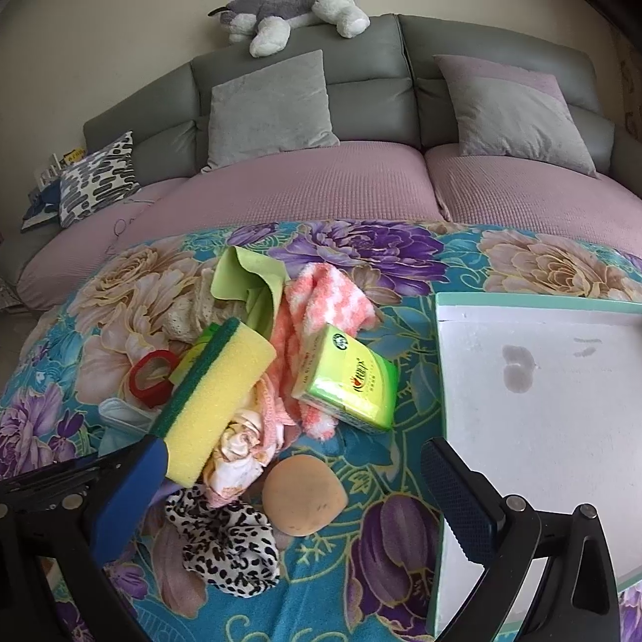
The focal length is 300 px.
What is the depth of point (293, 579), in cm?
14.1
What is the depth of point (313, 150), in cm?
64.8
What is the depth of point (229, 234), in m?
0.429
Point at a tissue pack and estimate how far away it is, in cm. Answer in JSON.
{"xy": [347, 382], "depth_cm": 17.1}
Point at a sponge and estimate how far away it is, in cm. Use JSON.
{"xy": [219, 389], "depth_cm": 14.4}
